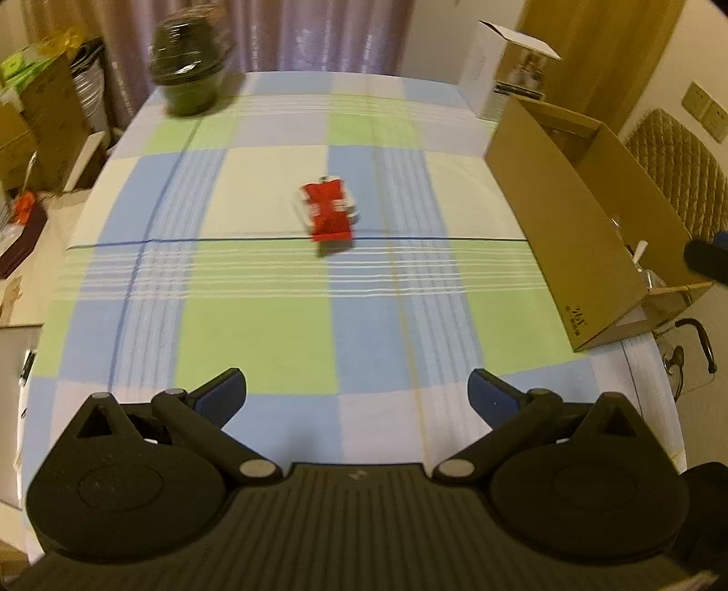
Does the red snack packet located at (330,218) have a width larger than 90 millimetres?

No

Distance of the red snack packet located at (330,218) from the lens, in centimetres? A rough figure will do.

The red snack packet located at (330,218) sits about 33 centimetres away.

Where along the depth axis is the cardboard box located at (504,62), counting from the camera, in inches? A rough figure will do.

The camera is 18 inches from the cardboard box located at (504,62).

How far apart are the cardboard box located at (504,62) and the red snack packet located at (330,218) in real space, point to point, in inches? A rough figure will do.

It comes to 18 inches.

